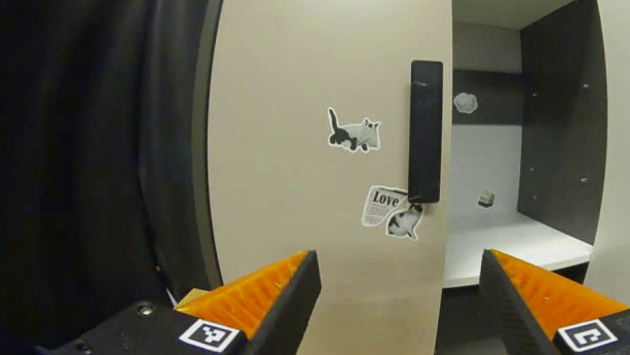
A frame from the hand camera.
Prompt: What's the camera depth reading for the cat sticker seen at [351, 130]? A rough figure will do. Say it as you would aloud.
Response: Thirty-two centimetres.

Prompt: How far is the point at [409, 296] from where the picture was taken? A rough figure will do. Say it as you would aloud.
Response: Thirty-six centimetres.

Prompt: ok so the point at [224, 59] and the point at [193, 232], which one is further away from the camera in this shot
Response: The point at [193, 232].

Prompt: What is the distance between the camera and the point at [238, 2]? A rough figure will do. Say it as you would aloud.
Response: Thirty centimetres.

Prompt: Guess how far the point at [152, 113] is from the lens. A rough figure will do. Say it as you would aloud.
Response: Seventy-nine centimetres.

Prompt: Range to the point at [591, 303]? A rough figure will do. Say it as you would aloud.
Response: Eight centimetres.

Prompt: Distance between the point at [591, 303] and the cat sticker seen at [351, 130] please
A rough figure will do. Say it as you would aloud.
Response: Twenty-seven centimetres.

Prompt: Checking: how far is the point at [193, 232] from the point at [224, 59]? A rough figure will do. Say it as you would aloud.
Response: Sixty-seven centimetres.

